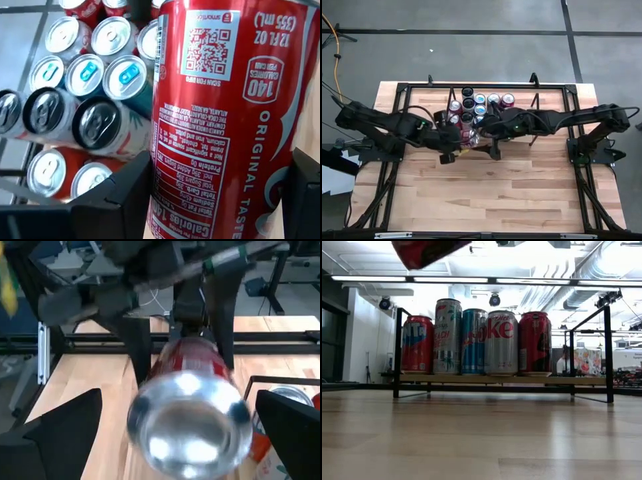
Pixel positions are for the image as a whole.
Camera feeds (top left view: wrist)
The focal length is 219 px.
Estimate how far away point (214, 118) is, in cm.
6.9
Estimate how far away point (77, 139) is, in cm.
20.5
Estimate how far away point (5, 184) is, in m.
0.244
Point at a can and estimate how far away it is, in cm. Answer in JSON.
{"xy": [229, 115], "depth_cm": 6.8}
